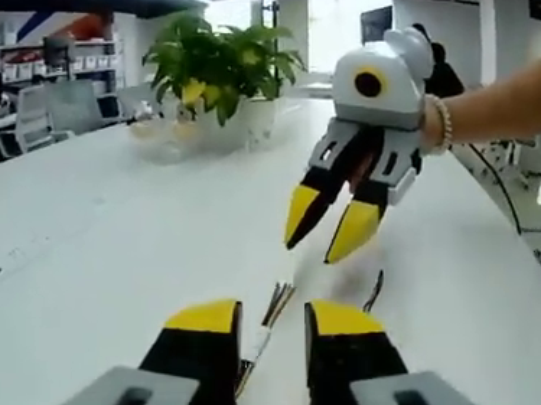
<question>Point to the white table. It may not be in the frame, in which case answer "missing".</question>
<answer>(36, 250)</answer>
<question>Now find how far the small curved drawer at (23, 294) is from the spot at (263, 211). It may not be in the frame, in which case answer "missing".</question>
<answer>missing</answer>
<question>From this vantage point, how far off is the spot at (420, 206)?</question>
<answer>Roughly 400 mm.</answer>
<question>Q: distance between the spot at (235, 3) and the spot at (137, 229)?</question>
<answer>I get 5998 mm.</answer>
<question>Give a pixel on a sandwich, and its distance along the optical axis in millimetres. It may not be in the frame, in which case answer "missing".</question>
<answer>missing</answer>
